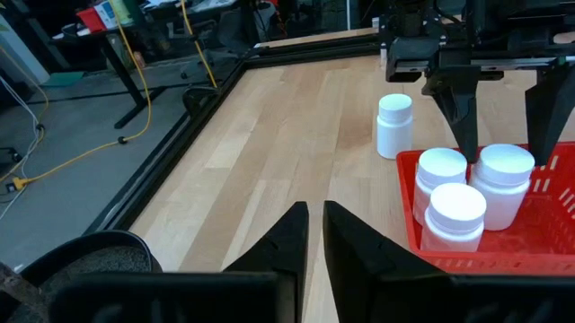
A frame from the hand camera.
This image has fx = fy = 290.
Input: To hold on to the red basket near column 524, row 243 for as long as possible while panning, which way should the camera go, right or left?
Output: right
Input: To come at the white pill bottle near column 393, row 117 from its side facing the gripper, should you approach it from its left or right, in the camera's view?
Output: left
